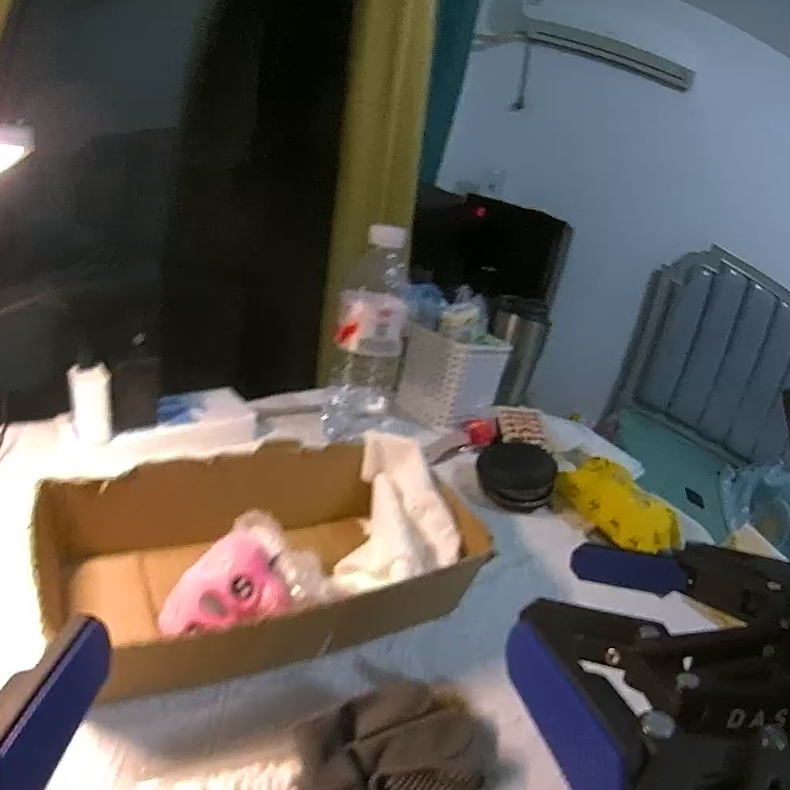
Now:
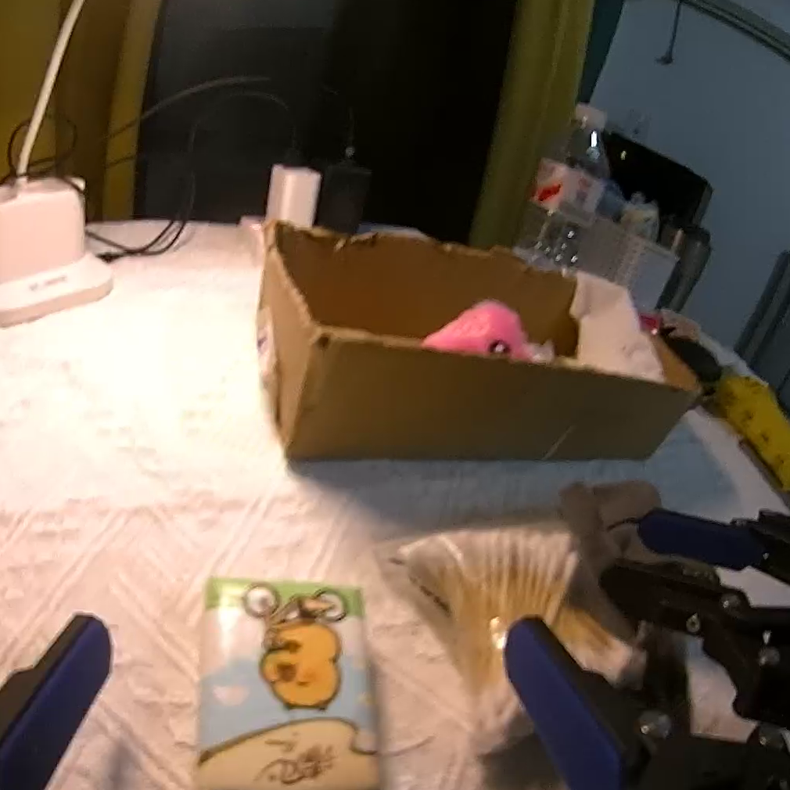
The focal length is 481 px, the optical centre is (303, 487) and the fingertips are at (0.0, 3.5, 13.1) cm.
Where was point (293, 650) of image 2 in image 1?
out of view
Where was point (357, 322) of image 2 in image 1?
[138, 544]
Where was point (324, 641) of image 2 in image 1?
out of view
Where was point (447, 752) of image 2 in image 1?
out of view
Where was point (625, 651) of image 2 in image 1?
out of view
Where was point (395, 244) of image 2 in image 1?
[157, 470]
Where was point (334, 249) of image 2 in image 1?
[99, 492]
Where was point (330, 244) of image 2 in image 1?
[94, 488]
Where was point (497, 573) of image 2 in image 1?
out of view
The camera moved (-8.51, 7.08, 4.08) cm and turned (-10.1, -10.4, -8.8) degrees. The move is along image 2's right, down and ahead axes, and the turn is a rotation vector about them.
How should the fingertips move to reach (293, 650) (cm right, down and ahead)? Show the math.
Same point in image 1: out of view, so can't triangulate
Estimated depth ~ 11.9 cm
Right of the camera ~ -0.3 cm
Down from the camera ~ 4.2 cm
Offset = (right, down, depth) - fingertips = (-0.3, 4.2, 11.9) - (0.0, 3.5, 13.1) = (-0.3, 0.7, -1.2) cm
Between the fingers? yes
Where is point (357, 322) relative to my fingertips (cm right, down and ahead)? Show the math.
Same point in image 1: (138, 544)
Lens distortion: too large to triangulate
Estimated depth ~ 28.4 cm
Right of the camera ~ 3.4 cm
Down from the camera ~ -10.2 cm
Offset = (right, down, depth) - fingertips = (3.4, -10.2, 28.4) - (0.0, 3.5, 13.1) = (3.4, -13.7, 15.3) cm
Between the fingers? no
